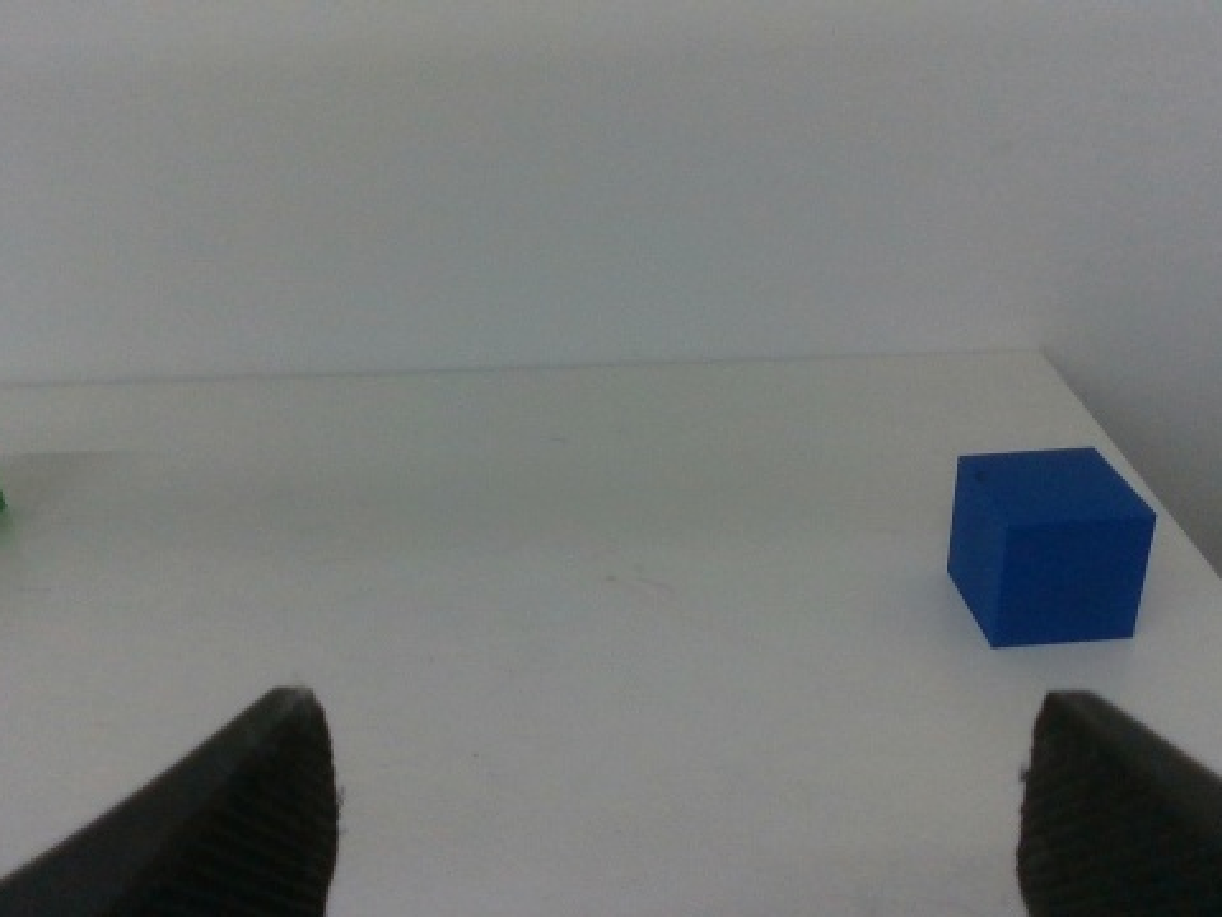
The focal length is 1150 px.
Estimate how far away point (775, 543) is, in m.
0.471
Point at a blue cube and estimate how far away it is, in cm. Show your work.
Location: (1055, 520)
Endpoints: (949, 553), (1152, 539)
Size in pixels = sqrt((1152 - 949)^2 + (553 - 539)^2) = 203 px
True size ≈ 7.1 cm
Distance from the camera = focal length * true size / size in pixels = 1150 * 7.1 / 203 = 40.2 cm
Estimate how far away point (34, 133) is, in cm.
60.6
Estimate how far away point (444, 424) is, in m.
0.594
